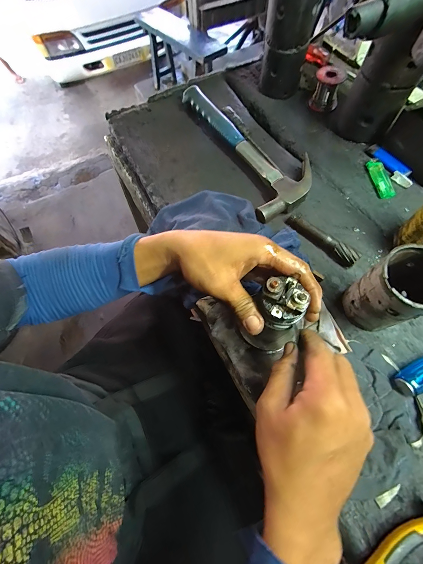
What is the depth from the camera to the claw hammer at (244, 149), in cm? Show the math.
Opposite edges: (191, 85), (276, 217)
Real size across the view ≈ 28.5 cm
Size in pixels = √((276 − 191)² + (217 − 85)²) = 157 px
Focal length ≈ 260 px
Depth = focal length × real size / size in pixels = 260 × 28.5 / 157 = 47.2 cm
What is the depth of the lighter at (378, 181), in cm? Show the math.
Opposite edges: (371, 159), (389, 199)
Real size across the view ≈ 7.1 cm
Size in pixels = √((389 − 371)² + (199 − 159)²) = 44 px
Depth = focal length × real size / size in pixels = 260 × 7.1 / 44 = 42.0 cm
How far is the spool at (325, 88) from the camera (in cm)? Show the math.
Opposite edges: (334, 65), (318, 112)
Real size across the view ≈ 9.5 cm
Size in pixels = √((334 − 318)² + (112 − 65)²) = 50 px
Depth = focal length × real size / size in pixels = 260 × 9.5 / 50 = 49.4 cm
